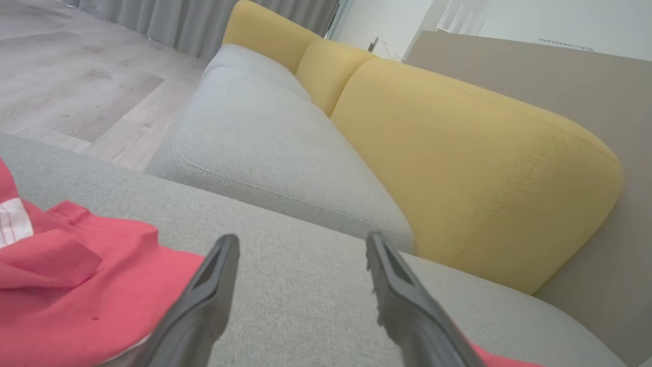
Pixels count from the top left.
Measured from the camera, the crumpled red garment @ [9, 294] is 5.6 in away.
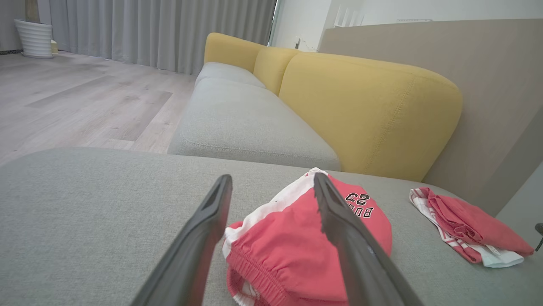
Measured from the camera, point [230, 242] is 7.5 in away.
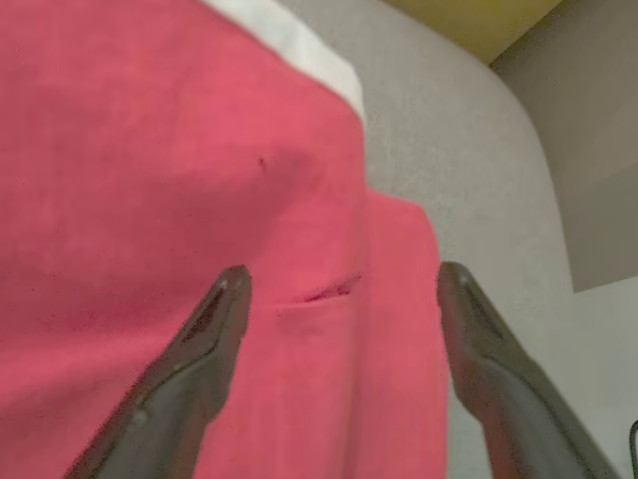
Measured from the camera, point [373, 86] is 10.9 in away.
